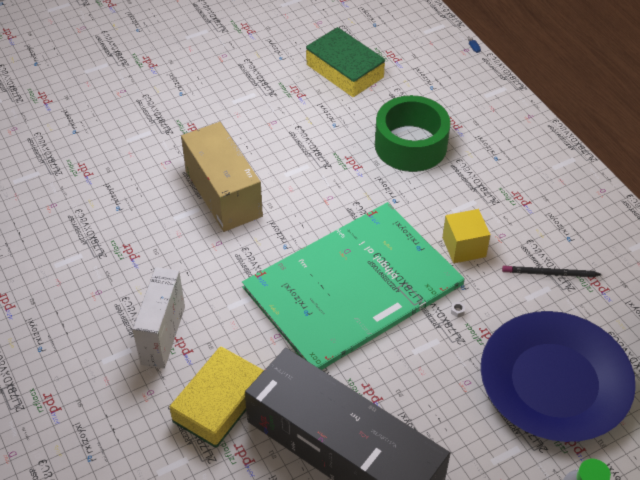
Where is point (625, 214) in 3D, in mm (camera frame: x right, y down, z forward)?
(403, -34, 1393)

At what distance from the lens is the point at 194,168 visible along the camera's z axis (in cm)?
138.6

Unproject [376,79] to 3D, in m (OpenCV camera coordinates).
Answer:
(0.083, -0.235, 1.548)

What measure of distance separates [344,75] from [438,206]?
25.5 cm

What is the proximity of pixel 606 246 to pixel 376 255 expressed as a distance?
299 mm

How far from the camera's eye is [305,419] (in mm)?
1119

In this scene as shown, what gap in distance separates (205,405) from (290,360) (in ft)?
0.35

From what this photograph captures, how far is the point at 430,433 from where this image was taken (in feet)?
3.88

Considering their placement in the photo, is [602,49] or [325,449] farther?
[602,49]

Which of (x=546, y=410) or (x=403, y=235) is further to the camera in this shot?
(x=403, y=235)

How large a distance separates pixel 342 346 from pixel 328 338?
0.066ft

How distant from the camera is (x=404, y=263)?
1.32 metres

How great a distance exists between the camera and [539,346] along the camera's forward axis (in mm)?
1254

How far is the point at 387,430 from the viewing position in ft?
3.65

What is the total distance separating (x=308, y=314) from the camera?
4.178ft

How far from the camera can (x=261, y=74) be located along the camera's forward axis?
1567 millimetres

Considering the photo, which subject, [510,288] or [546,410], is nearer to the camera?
[546,410]

